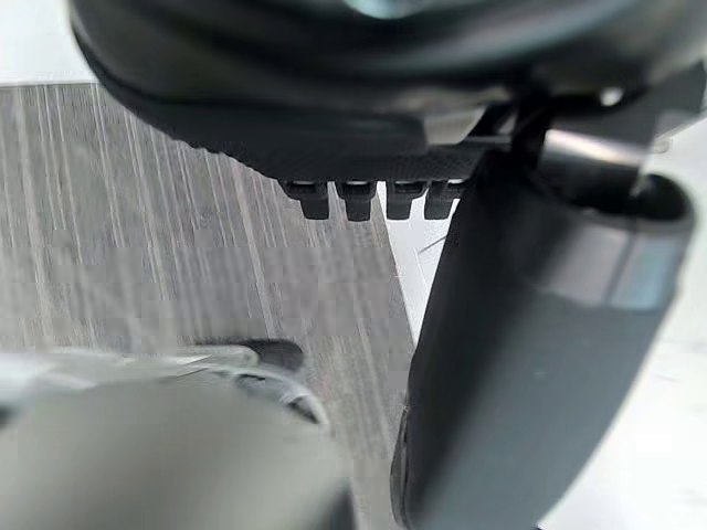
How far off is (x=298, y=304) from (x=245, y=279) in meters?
0.102

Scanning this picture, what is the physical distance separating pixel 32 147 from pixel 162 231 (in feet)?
0.779

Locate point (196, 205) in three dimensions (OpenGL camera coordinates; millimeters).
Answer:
(-307, 134, -575)

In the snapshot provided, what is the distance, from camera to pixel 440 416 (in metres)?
0.061

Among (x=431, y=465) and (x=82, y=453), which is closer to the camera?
(x=431, y=465)

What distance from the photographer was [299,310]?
596 millimetres

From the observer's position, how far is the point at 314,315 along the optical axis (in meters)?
0.602

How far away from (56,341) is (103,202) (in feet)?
0.741

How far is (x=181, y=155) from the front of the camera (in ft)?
1.917

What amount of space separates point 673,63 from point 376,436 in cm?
64.9

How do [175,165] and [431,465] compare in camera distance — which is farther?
[175,165]

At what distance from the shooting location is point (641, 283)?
38 millimetres

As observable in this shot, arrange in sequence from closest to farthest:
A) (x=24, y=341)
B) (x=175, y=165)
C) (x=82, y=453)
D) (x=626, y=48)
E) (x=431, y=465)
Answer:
(x=626, y=48) → (x=431, y=465) → (x=82, y=453) → (x=24, y=341) → (x=175, y=165)

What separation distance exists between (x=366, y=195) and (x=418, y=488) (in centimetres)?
10.5

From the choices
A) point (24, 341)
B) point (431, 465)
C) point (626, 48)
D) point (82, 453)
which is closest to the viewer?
point (626, 48)

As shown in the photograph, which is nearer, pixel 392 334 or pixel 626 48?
pixel 626 48

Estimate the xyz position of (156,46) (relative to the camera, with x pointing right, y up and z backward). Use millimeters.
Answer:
(-27, 30, -41)

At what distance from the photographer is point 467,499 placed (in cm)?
6.7

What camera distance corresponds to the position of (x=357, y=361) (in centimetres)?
61.5

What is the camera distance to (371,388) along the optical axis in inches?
24.27

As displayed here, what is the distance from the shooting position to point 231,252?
1.898ft

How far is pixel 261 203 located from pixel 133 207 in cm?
20.4

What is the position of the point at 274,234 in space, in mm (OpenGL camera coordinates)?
(-178, 88, -606)
